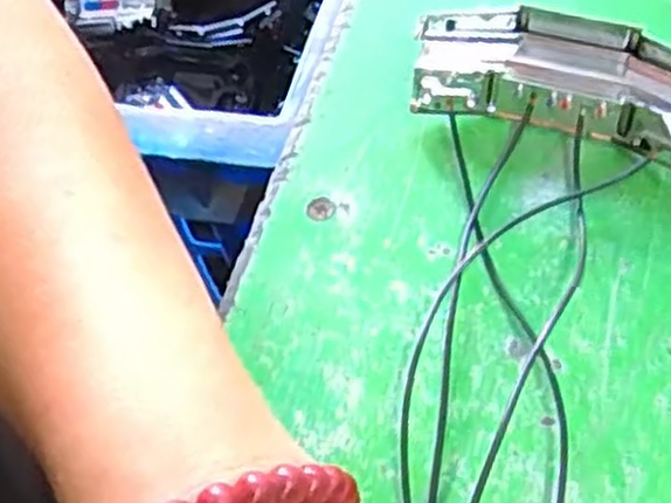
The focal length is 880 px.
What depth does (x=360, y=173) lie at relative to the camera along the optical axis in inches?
11.52

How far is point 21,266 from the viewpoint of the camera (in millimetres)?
195

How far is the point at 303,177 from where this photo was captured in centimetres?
29.7

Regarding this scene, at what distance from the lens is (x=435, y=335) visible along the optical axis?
25.8 centimetres

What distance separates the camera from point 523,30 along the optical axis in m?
0.29

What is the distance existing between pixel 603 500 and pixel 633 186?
0.337ft

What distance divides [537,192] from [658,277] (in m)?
0.05

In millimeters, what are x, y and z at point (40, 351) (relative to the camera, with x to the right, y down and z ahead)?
(-61, 21, 184)

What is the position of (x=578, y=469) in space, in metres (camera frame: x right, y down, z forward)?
(0.066, 0.059, 0.234)

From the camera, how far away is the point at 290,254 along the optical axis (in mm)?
279

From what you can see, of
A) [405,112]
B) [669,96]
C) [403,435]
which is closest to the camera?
[403,435]

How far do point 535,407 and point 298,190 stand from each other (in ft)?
0.35

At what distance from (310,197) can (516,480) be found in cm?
11.3

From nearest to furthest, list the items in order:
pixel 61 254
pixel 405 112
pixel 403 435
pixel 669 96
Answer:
1. pixel 61 254
2. pixel 403 435
3. pixel 669 96
4. pixel 405 112

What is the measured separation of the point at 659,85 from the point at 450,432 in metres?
0.13

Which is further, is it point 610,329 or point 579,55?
point 579,55

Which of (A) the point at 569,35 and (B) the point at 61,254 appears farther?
(A) the point at 569,35

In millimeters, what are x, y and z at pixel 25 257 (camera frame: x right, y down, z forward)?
(-68, 1, 196)

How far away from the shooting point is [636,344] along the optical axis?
25.1 centimetres

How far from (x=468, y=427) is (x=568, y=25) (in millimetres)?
139

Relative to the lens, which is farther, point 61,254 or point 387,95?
point 387,95

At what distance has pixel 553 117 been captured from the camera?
290mm

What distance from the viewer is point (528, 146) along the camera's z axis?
290mm
